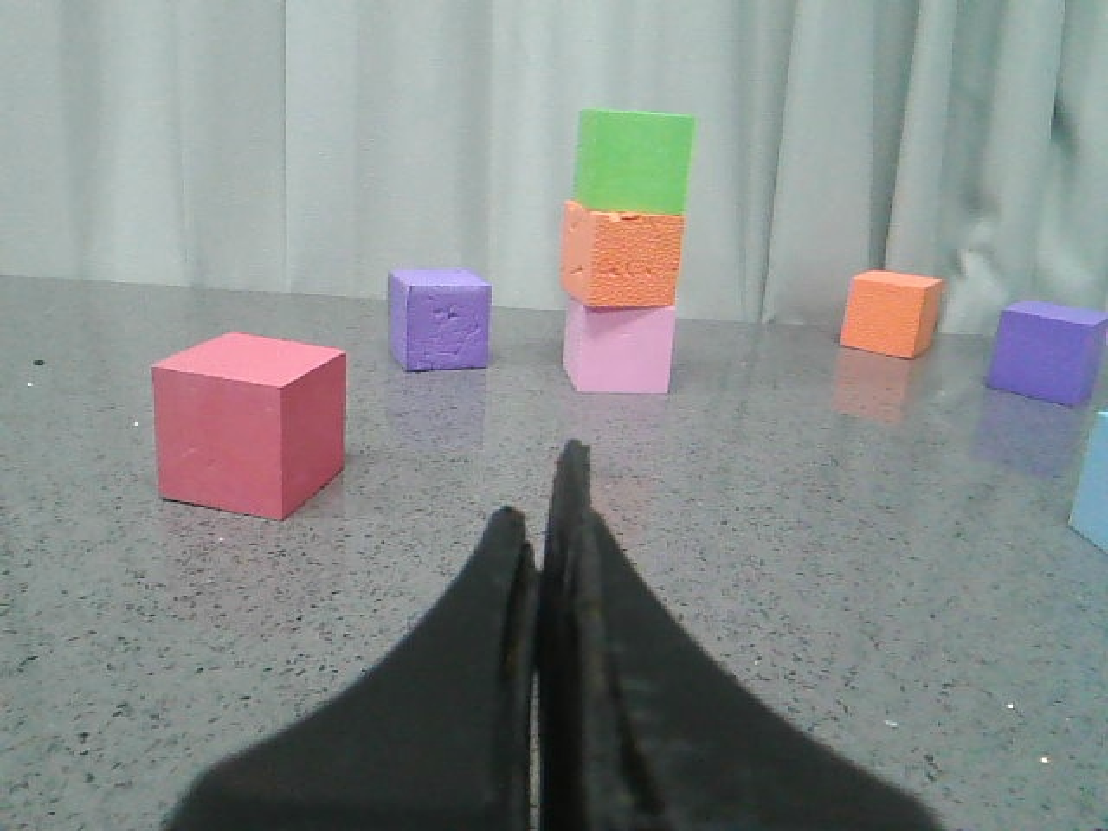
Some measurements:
<question>Please work out how wide the red foam cube at pixel (248, 425) is. Roughly is fine.</question>
<answer>About 0.08 m</answer>
<question>What is the depth value of the pink cube at pixel (618, 347)? Roughly is fine.</question>
<answer>About 0.55 m</answer>
<question>Which is at less depth: the red foam cube at pixel (248, 425) or the green cube at pixel (636, 160)?</question>
<answer>The red foam cube</answer>
<question>What's the camera's distance to the grey speckled stone tabletop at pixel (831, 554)? Roughly is fine.</question>
<answer>About 0.37 m</answer>
